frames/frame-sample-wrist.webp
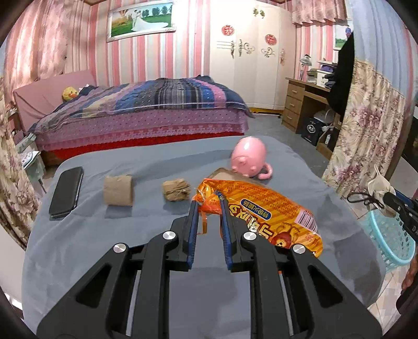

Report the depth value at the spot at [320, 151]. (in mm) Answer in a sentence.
That's 1567 millimeters.
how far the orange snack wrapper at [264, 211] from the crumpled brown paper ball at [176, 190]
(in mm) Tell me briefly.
Somewhere around 182 millimeters.
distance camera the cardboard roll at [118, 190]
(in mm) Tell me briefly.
Looks like 250 millimeters.
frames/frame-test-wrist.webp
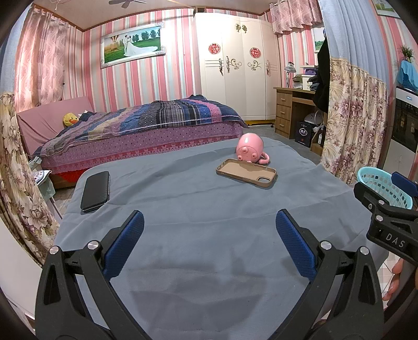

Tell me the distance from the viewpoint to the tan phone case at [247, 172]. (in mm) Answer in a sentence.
The depth is 402 millimeters.
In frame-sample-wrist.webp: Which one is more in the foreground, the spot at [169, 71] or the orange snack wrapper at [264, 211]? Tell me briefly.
Going with the orange snack wrapper at [264, 211].
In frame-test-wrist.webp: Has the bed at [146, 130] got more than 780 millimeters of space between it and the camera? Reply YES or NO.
YES
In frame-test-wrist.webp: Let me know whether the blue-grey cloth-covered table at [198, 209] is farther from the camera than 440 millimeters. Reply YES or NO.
NO
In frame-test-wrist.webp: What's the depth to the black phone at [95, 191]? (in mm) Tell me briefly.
Close to 333 millimeters.
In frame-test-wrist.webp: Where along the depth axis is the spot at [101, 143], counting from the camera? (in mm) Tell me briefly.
Approximately 1112 millimeters.
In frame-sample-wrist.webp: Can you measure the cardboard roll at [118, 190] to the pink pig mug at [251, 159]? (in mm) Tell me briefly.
261 millimeters or so.
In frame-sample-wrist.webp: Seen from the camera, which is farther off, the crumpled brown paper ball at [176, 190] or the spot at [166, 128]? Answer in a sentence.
The spot at [166, 128] sits farther back.
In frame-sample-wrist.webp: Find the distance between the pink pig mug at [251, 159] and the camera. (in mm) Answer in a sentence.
Its depth is about 321 millimeters.
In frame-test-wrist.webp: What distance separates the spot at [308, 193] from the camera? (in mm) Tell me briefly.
Depth: 311 millimeters.
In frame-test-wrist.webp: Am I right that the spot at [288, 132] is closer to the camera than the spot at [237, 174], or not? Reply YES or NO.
NO
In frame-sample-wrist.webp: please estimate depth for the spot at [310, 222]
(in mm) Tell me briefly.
Somewhere near 117 millimeters.
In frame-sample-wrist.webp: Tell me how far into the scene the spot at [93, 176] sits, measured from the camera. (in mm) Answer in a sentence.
It's 321 millimeters away.
